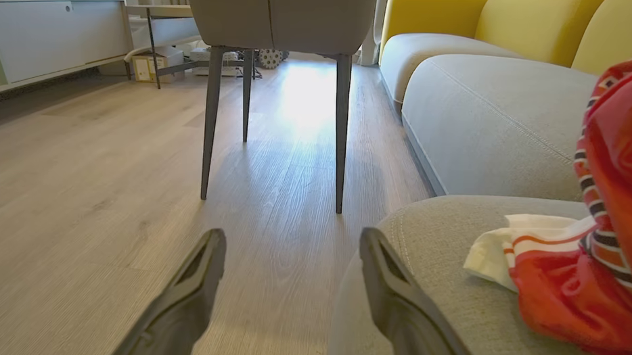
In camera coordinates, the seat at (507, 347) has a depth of 0.170 m.
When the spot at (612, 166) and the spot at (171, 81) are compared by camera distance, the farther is the spot at (171, 81).
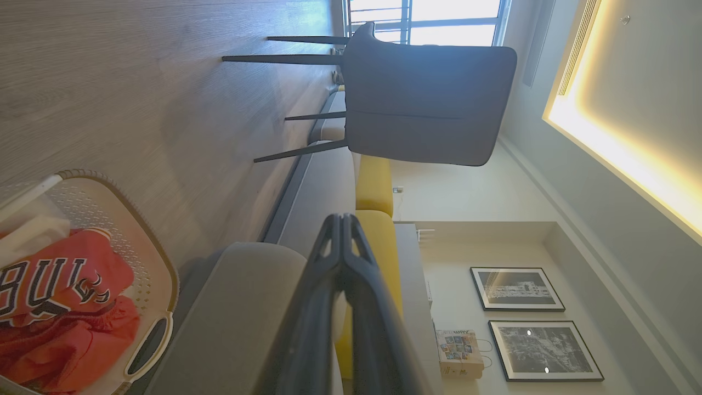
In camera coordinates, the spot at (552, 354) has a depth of 1.795 m.
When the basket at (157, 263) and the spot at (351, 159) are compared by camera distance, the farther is the spot at (351, 159).
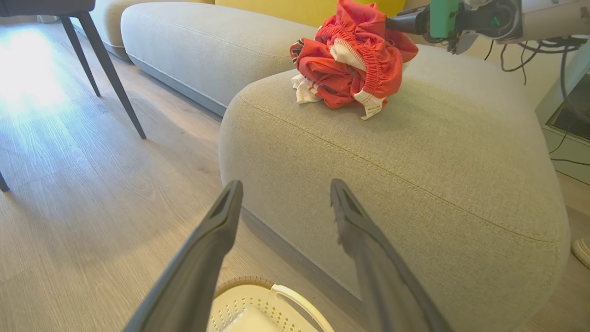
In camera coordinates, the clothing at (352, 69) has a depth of 0.313 m.
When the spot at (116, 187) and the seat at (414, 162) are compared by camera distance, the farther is the spot at (116, 187).
